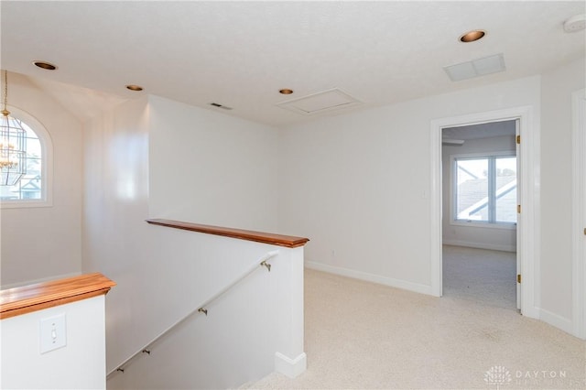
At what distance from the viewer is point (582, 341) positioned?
2.46 m

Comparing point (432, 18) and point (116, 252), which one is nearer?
point (432, 18)

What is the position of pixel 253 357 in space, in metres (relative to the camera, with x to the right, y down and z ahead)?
(-0.31, 1.28, 2.33)

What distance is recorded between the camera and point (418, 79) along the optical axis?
302 cm

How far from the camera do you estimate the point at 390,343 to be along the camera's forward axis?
97.7 inches

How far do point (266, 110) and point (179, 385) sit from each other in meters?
3.50

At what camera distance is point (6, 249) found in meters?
4.88

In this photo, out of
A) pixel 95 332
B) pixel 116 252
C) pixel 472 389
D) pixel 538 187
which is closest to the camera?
pixel 95 332

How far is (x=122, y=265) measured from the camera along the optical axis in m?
4.24

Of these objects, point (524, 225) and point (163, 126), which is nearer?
point (524, 225)

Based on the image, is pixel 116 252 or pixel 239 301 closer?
pixel 239 301

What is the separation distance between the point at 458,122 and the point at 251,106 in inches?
101

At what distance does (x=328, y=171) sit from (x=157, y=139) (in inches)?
96.5

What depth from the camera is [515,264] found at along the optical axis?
17.0 ft

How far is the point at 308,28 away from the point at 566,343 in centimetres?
323

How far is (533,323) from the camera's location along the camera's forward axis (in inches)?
111

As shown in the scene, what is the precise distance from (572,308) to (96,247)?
618 cm

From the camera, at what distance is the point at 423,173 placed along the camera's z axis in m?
3.66

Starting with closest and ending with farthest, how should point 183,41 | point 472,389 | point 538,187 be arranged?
1. point 472,389
2. point 183,41
3. point 538,187

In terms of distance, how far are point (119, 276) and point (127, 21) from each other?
3591 millimetres

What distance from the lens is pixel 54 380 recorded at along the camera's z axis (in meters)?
1.15

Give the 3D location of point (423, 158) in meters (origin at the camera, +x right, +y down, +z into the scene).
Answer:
(1.61, -0.45, 3.66)

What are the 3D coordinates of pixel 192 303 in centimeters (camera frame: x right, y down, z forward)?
(-103, 112, 306)
